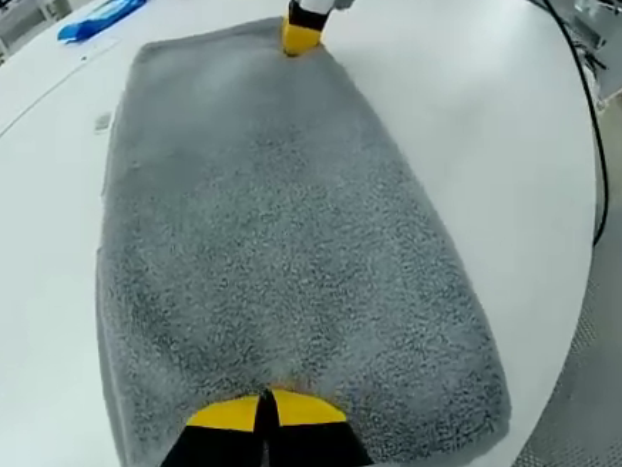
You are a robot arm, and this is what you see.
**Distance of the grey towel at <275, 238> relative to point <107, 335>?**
9.4 cm

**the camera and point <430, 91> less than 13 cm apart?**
No

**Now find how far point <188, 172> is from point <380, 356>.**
13.4 cm

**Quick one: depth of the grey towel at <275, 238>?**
13.7 cm

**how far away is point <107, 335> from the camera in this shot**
11.2 cm

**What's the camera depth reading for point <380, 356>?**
11.3 cm

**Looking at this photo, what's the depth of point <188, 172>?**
15.5 cm

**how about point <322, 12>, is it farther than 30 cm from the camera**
No

